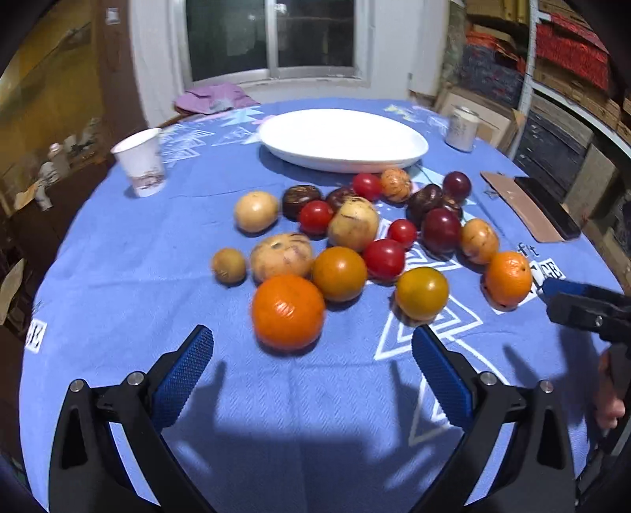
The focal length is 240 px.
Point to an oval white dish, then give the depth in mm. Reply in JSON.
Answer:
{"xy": [343, 138], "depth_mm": 368}

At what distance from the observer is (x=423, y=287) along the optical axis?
0.471 feet

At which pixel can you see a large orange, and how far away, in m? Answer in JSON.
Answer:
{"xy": [288, 312], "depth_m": 0.129}

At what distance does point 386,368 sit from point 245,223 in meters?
0.16

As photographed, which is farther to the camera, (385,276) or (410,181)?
(410,181)

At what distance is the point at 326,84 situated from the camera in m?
1.18

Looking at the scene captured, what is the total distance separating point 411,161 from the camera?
0.883ft

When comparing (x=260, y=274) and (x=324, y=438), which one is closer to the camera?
(x=324, y=438)

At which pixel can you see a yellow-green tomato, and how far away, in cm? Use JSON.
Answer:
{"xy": [422, 293], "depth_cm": 14.3}

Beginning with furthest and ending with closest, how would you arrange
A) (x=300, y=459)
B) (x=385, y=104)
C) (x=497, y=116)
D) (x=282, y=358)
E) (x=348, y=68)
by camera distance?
(x=348, y=68), (x=497, y=116), (x=385, y=104), (x=282, y=358), (x=300, y=459)

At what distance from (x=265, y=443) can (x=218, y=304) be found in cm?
10.4

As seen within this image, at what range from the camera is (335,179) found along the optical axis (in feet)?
0.93

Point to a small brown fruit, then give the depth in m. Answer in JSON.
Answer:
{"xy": [229, 265], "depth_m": 0.171}

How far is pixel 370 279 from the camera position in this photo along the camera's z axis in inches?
7.35

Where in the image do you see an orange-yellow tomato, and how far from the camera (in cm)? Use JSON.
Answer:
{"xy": [339, 273], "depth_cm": 15.5}

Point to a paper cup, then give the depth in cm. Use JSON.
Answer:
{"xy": [141, 162], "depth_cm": 24.2}

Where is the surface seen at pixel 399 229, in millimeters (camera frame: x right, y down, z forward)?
(74, -26, 195)

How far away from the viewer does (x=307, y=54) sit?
1093 mm

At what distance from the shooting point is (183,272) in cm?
18.9

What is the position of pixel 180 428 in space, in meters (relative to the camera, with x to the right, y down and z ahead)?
(-0.080, 0.102, 0.105)

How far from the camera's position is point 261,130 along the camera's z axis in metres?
0.32

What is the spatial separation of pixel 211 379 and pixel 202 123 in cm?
58.7

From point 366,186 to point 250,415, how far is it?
0.747ft
